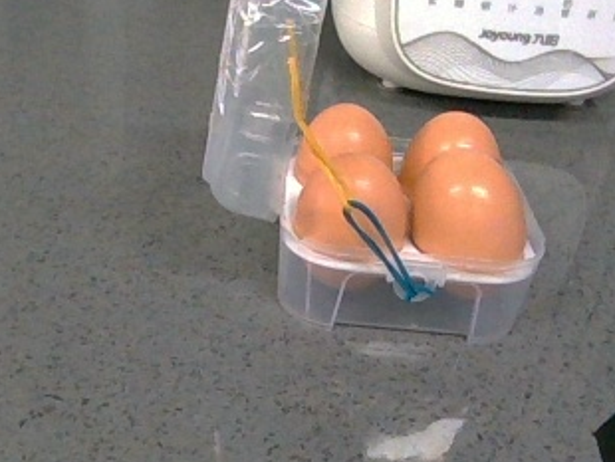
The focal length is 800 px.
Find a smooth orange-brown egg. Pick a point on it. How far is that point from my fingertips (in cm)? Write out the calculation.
Where the fingertips would meet: pixel (279, 418), depth ≈ 10.2 cm
Smooth orange-brown egg: pixel (469, 201), depth ≈ 28.4 cm
Forward = object depth - fingertip depth = 28.4 - 10.2 = 18.2 cm
Right of the fingertips ≈ 8.4 cm
Down from the fingertips ≈ -3.9 cm
Total distance = √(forward² + right² + down²) = √(18.2² + 8.4² + (-3.9)²) = 20.4 cm
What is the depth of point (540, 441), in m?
0.260
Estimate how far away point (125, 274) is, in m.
0.330
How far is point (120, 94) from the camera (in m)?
0.500
